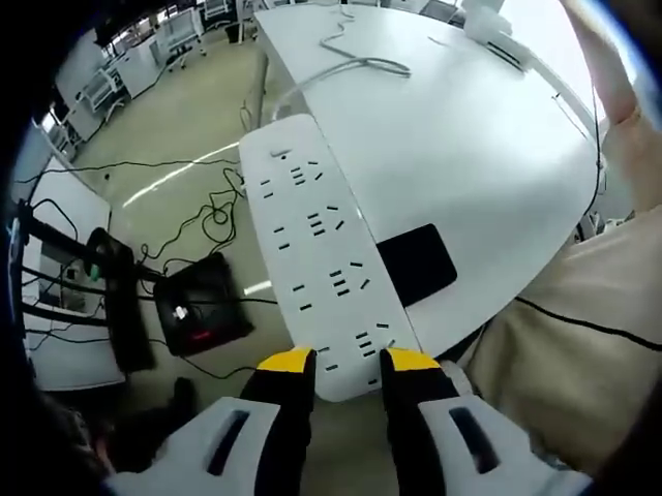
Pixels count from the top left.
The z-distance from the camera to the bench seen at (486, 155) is 20.5cm.
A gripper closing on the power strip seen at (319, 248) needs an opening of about 7.2cm.
